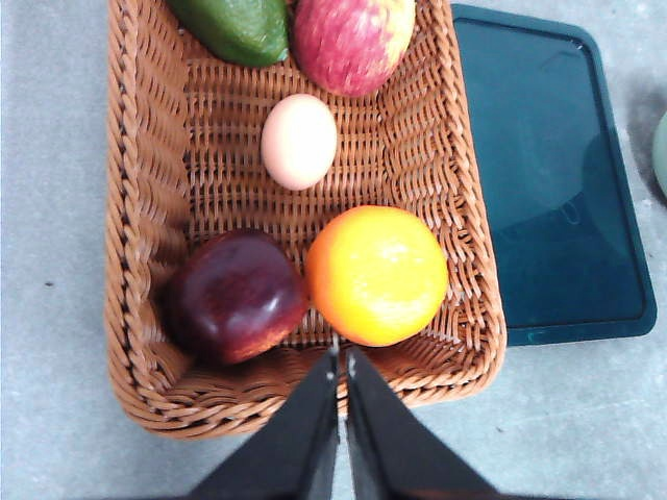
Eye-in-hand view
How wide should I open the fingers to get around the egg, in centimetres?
4.4 cm
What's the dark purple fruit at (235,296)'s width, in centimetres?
6.5 cm
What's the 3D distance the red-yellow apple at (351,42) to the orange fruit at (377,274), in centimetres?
13.3 cm
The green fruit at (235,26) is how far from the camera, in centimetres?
26.7 cm
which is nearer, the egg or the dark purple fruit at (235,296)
The dark purple fruit
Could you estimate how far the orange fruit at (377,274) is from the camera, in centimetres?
23.9 cm
